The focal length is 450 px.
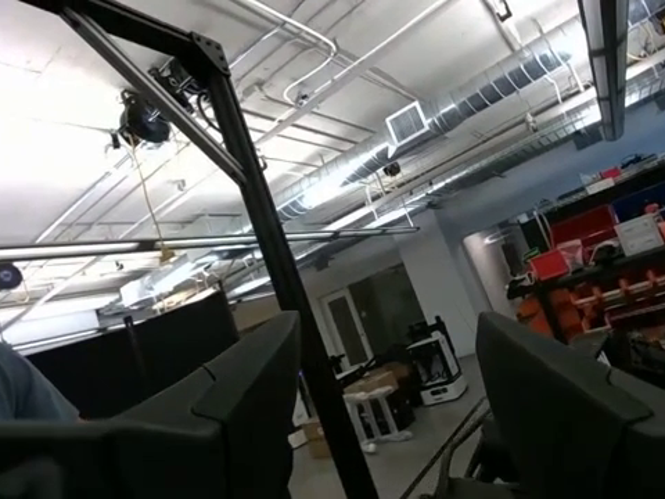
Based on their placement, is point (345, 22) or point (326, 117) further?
point (326, 117)

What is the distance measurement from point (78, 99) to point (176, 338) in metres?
1.58

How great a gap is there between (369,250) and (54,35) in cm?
417.6

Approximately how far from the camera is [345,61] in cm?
313.9

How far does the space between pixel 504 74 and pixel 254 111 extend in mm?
1961

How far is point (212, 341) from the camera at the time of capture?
2005mm

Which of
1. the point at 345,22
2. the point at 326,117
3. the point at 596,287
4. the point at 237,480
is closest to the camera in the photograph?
the point at 237,480

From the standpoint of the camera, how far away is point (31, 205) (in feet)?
11.18

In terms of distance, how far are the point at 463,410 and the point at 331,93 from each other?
3.27m

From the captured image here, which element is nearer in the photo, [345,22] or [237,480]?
[237,480]

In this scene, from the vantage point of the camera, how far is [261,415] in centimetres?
7.2

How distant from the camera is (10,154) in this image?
281.3 cm

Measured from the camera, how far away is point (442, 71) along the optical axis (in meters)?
3.60

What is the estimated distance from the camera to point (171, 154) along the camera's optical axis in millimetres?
3387

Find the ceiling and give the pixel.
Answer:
(363, 173)

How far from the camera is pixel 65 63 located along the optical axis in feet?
7.68

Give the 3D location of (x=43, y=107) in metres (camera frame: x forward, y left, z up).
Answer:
(2.561, 1.644, 0.808)

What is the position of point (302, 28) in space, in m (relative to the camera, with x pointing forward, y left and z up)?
(2.639, 0.175, 1.307)
